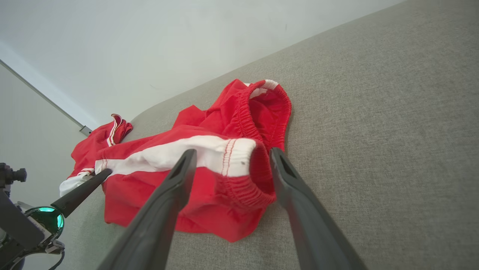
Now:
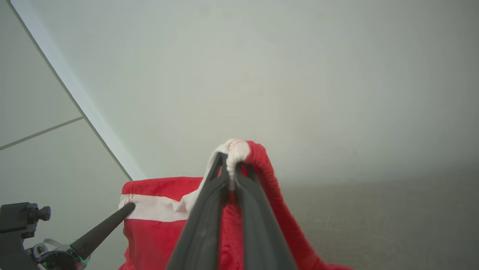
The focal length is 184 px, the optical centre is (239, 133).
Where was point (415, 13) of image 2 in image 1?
out of view
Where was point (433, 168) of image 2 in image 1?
[366, 15]
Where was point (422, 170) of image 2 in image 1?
[357, 19]
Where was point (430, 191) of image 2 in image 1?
[361, 28]
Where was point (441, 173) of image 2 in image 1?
[372, 15]
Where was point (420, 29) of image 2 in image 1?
out of view
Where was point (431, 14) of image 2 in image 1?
out of view
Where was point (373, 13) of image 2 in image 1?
out of view
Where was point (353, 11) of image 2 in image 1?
out of view
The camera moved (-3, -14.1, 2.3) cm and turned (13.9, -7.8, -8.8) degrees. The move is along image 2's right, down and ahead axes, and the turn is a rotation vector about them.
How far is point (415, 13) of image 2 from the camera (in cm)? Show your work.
In image 1: out of view, so can't triangulate
Estimated depth ≈ 29.4 cm
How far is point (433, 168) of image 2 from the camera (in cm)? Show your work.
In image 1: (366, 15)
Lens distortion: too large to triangulate
Estimated depth ≈ 27.6 cm
